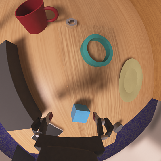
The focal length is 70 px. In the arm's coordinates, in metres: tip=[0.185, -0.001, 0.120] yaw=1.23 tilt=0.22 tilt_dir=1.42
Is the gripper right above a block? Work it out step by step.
Block: pixel (80, 113)
Where the gripper would land: (69, 103)
Error right in the picture ≈ 0.024 m
Error up in the picture ≈ -0.012 m
Picture right, in the arm's axes = (cos(yaw), sin(yaw)) = (cos(1.23), sin(1.23)) = (0.334, 0.942)
Picture up, in the arm's axes = (-sin(yaw), cos(yaw)) = (-0.942, 0.334)
Move = error right × picture right + error up × picture up = 0.024 × (0.334, 0.942) + (-0.012) × (-0.942, 0.334) = (0.019, 0.019) m
New position = tip + move = (0.185, -0.001) + (0.019, 0.019) = (0.204, 0.018) m
Distance to move = √(0.019² + 0.019²) = 0.027 m
Lined up (within 0.02 m)? 0.027 ≥ 0.02, so no
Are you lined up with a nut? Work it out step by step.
Nut: pixel (71, 21)
Where the gripper would land: (69, 103)
Error right in the picture ≈ 0.010 m
Error up in the picture ≈ 0.261 m
Picture right, in the arm's axes = (cos(yaw), sin(yaw)) = (cos(1.23), sin(1.23)) = (0.334, 0.942)
Picture up, in the arm's axes = (-sin(yaw), cos(yaw)) = (-0.942, 0.334)
Move = error right × picture right + error up × picture up = 0.010 × (0.334, 0.942) + 0.261 × (-0.942, 0.334) = (-0.243, 0.097) m
New position = tip + move = (0.185, -0.001) + (-0.243, 0.097) = (-0.058, 0.096) m
Distance to move = √((-0.243)² + 0.097²) = 0.262 m
Lined up (within 0.02 m)? 0.262 ≥ 0.02, so no
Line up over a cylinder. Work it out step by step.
Cylinder: pixel (117, 127)
Where the gripper would land: (69, 103)
Error right in the picture ≈ 0.211 m
Error up in the picture ≈ -0.161 m
Picture right, in the arm's axes = (cos(yaw), sin(yaw)) = (cos(1.23), sin(1.23)) = (0.334, 0.942)
Picture up, in the arm's axes = (-sin(yaw), cos(yaw)) = (-0.942, 0.334)
Move = error right × picture right + error up × picture up = 0.211 × (0.334, 0.942) + (-0.161) × (-0.942, 0.334) = (0.222, 0.145) m
New position = tip + move = (0.185, -0.001) + (0.222, 0.145) = (0.407, 0.144) m
Distance to move = √(0.222² + 0.145²) = 0.265 m
Lined up to begin with (within 0.02 m)? 0.265 ≥ 0.02, so no
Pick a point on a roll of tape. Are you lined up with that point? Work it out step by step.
Roll of tape: pixel (105, 45)
Where the gripper would land: (69, 103)
Error right in the picture ≈ 0.119 m
Error up in the picture ≈ 0.184 m
Picture right, in the arm's axes = (cos(yaw), sin(yaw)) = (cos(1.23), sin(1.23)) = (0.334, 0.942)
Picture up, in the arm's axes = (-sin(yaw), cos(yaw)) = (-0.942, 0.334)
Move = error right × picture right + error up × picture up = 0.119 × (0.334, 0.942) + 0.184 × (-0.942, 0.334) = (-0.134, 0.174) m
New position = tip + move = (0.185, -0.001) + (-0.134, 0.174) = (0.051, 0.173) m
Distance to move = √((-0.134)² + 0.174²) = 0.220 m
Lined up (within 0.02 m)? 0.220 ≥ 0.02, so no
